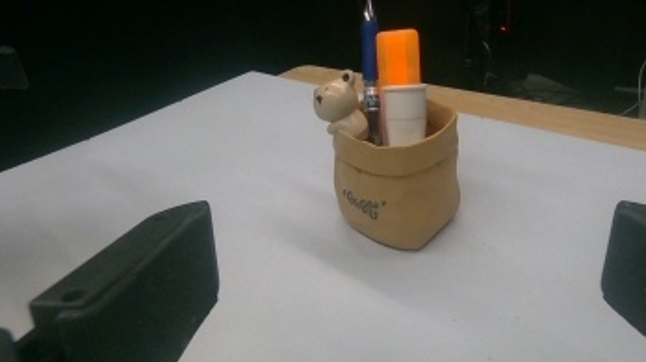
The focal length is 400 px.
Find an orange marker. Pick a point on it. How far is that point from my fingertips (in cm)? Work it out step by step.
Where the fingertips would meet: at (398, 212), depth ≈ 11.2 cm
Orange marker: at (396, 56), depth ≈ 24.5 cm
Ahead = object depth - fingertip depth = 24.5 - 11.2 = 13.3 cm
Right of the fingertips ≈ 0.9 cm
Down from the fingertips ≈ -8.7 cm
Straight-line distance = sqrt(ahead^2 + right^2 + down^2) = sqrt(13.3^2 + 0.9^2 + (-8.7)^2) = 15.9 cm
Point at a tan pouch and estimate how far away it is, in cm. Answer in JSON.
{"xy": [396, 188], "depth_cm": 23.1}
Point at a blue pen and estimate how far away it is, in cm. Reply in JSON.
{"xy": [372, 51], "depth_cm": 26.0}
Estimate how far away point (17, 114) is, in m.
0.70
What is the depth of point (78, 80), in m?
0.79
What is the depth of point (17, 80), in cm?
26.4
